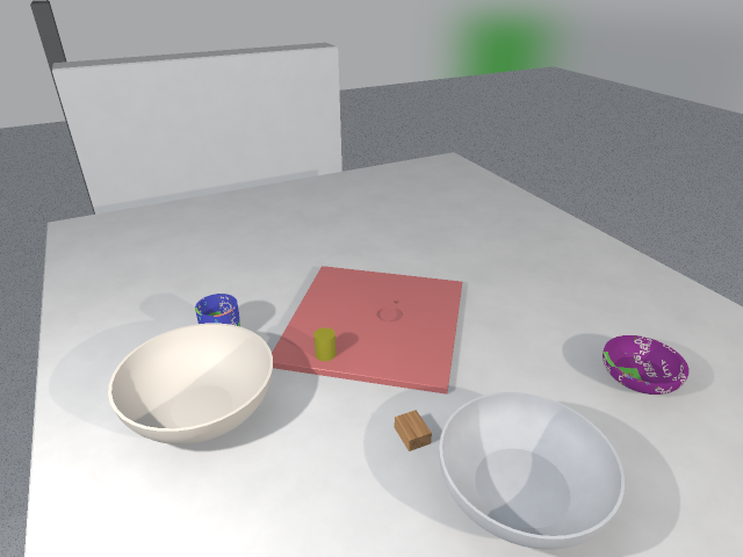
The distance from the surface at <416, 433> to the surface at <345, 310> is 21.6 centimetres.
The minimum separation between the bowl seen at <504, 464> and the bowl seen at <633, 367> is 9.8 centimetres.
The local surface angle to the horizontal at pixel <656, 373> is 1°.
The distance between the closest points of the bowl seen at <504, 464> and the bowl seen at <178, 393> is 16.4 centimetres.
